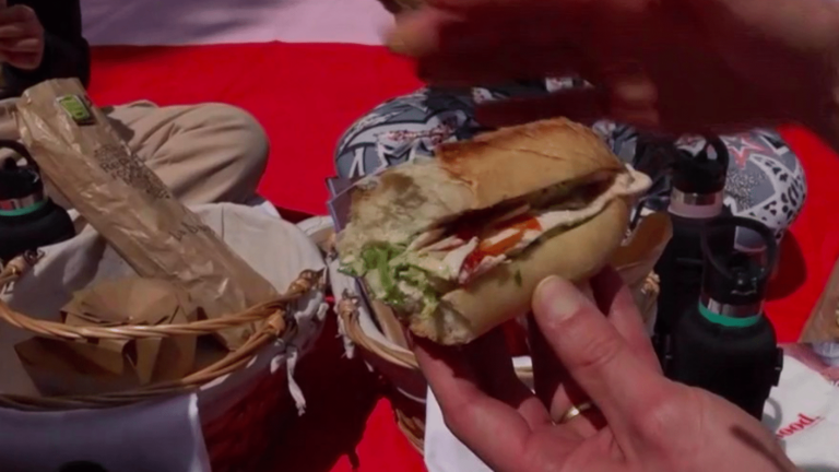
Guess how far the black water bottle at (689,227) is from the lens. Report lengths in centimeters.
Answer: 155.2
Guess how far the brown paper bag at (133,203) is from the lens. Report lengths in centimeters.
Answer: 155.5
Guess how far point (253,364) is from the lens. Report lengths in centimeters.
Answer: 145.0
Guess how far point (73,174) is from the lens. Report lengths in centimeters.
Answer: 156.8
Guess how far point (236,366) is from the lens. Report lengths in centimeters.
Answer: 142.7
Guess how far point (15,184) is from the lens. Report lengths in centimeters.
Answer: 163.2
